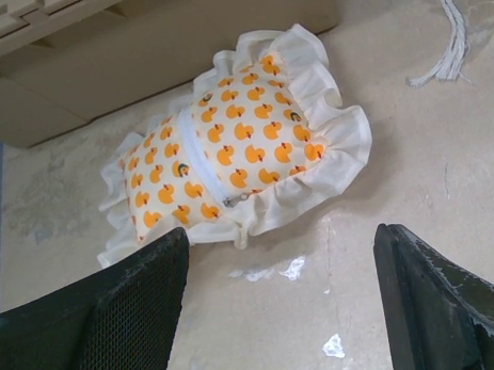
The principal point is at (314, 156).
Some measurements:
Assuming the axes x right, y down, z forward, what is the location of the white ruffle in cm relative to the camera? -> (-3.1, 3.9, 36.1)
